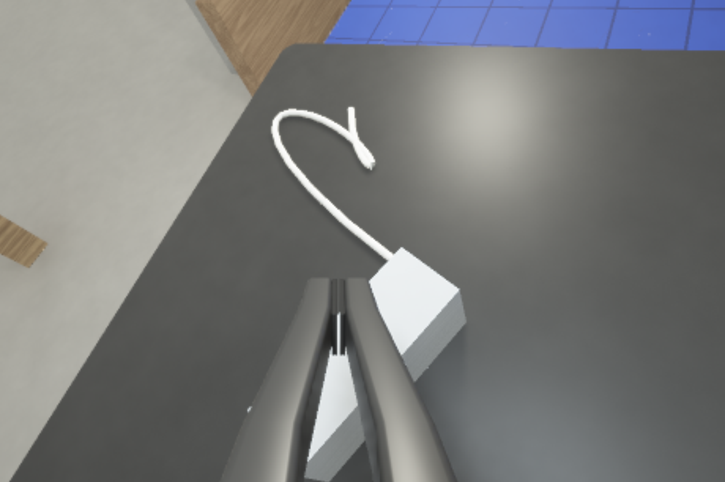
What is the distance that the fingertips are from the block?
=> 9.8 cm.
Tell me whether the jaws would still fall short of the spot at pixel (465, 192) once pushed 30 cm along their axis. (yes/no)
=> No.
Does the hand have to go higher or lower in its camera image to point at the spot at pixel (580, 52)?
=> Up.
Along the direction of approach, how far does the spot at pixel (610, 437) lie ahead of the tips?
=> 3.1 cm.
